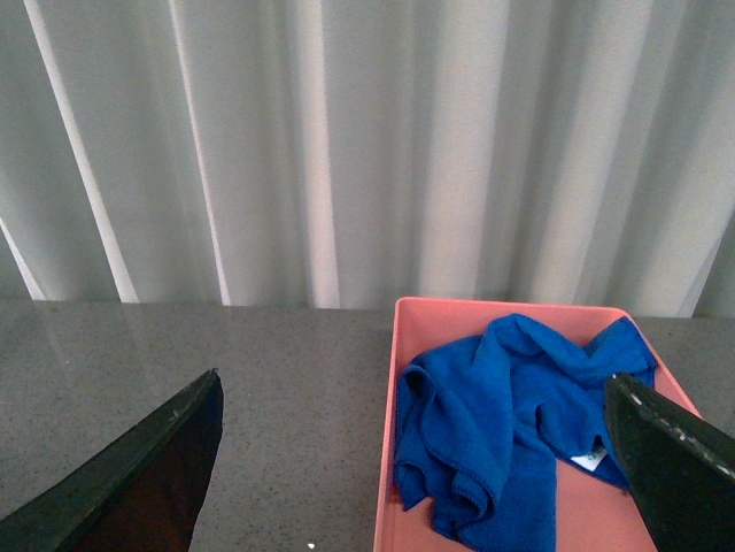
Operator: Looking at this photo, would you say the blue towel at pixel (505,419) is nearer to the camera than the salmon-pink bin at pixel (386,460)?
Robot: nope
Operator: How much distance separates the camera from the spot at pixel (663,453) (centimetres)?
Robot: The camera is 8.2 centimetres from the spot at pixel (663,453).
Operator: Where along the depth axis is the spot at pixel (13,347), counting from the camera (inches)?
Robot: 24.1 inches, roughly.
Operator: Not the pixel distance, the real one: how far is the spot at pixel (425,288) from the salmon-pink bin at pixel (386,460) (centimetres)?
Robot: I'd say 38.4 centimetres.
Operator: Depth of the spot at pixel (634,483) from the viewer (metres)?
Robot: Looks like 0.090 metres.
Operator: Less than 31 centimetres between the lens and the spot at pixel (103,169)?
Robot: nope
